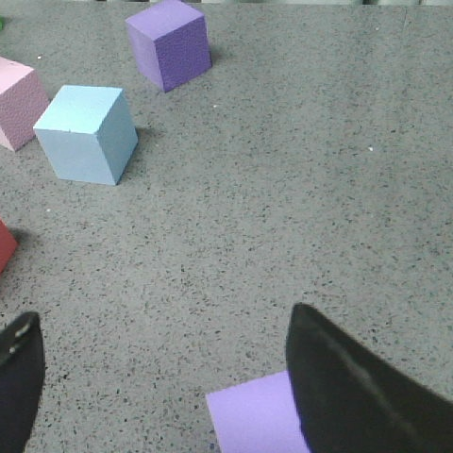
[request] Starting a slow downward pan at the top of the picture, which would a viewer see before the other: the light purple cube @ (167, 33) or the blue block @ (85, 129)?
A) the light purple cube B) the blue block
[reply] A
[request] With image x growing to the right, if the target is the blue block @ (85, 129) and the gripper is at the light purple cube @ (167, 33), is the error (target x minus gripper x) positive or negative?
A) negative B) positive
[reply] A
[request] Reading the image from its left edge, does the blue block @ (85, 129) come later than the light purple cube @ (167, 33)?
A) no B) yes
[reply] A
